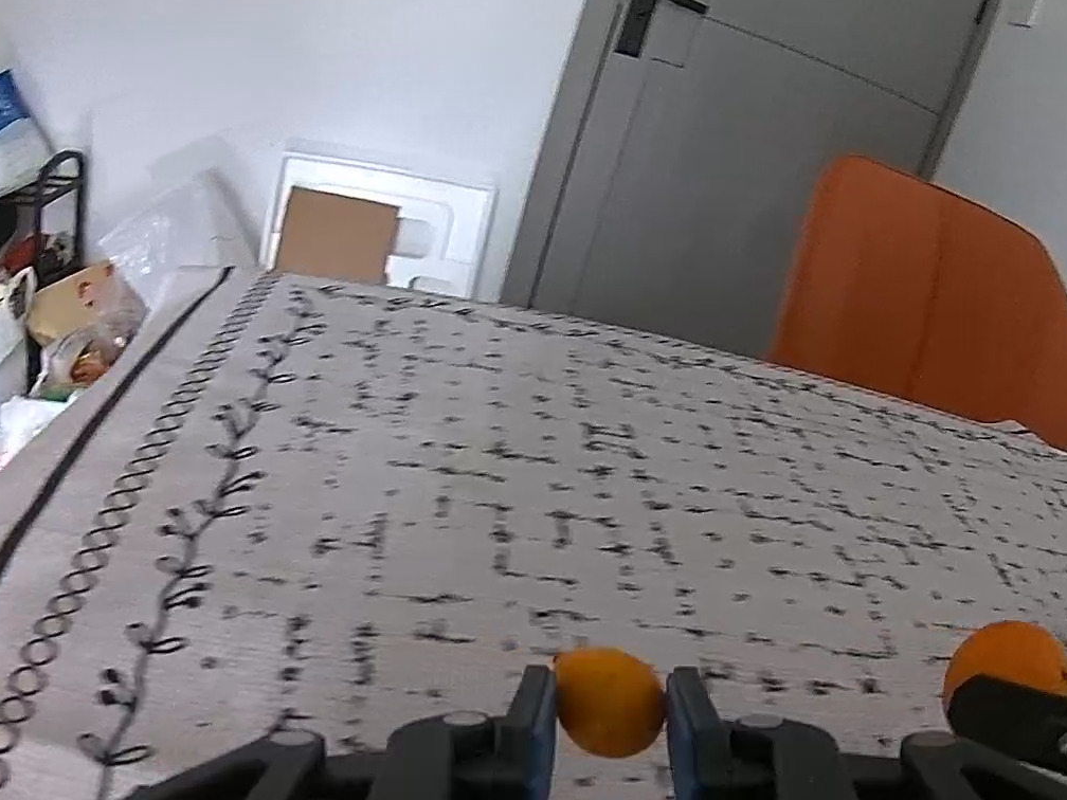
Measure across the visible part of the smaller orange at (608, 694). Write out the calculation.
Real span ~ 2.1 cm
Edge pixels: (605, 648), (613, 758)
Span in pixels = sqrt((613 - 605)**2 + (758 - 648)**2) = 110 px
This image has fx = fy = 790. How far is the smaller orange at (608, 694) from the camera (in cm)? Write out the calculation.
Depth = focal length * real span / span in pixels = 790 * 2.1 / 110 = 15.1 cm
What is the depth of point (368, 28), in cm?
131.5
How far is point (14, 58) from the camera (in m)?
1.141
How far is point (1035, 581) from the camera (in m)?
0.390
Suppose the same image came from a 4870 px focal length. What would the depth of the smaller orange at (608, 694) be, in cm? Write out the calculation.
Depth = focal length * real span / span in pixels = 4870 * 2.1 / 110 = 93.0 cm
